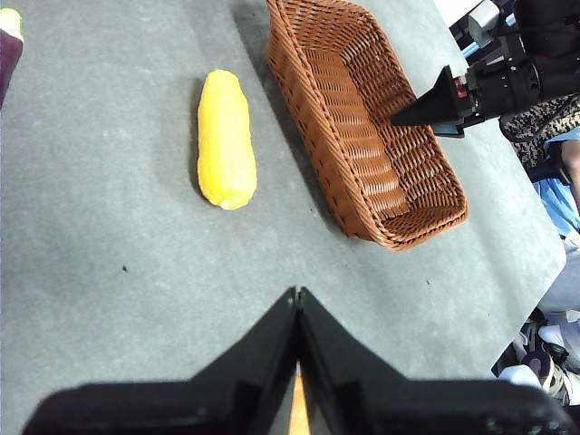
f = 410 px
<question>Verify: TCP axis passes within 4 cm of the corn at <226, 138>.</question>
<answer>no</answer>
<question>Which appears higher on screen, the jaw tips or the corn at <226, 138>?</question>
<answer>the corn at <226, 138></answer>
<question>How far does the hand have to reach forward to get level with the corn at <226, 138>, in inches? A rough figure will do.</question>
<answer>approx. 8 in</answer>
